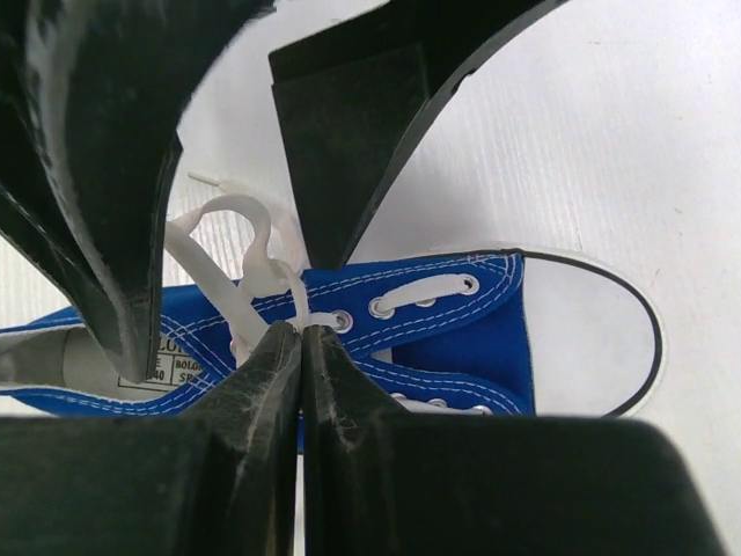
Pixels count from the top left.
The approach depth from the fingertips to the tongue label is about 1.2 cm.
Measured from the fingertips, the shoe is 7.6 cm away.
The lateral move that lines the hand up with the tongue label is 4.9 cm to the left.
